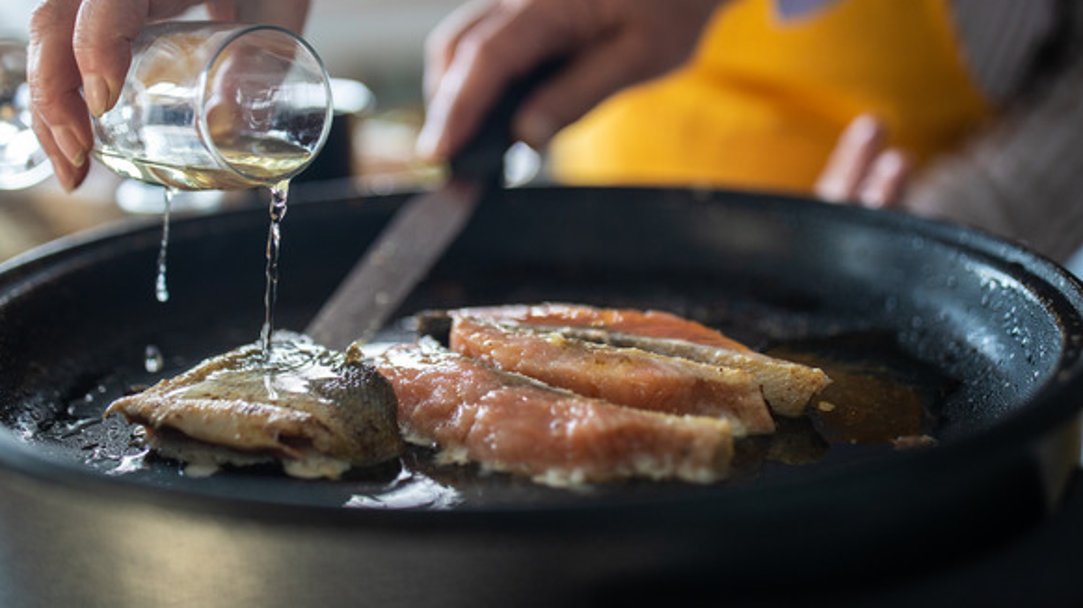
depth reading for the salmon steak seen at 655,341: 563 millimeters.
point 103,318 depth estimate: 616 millimeters.
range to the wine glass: 492 millimeters.
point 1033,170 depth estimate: 814 millimeters.
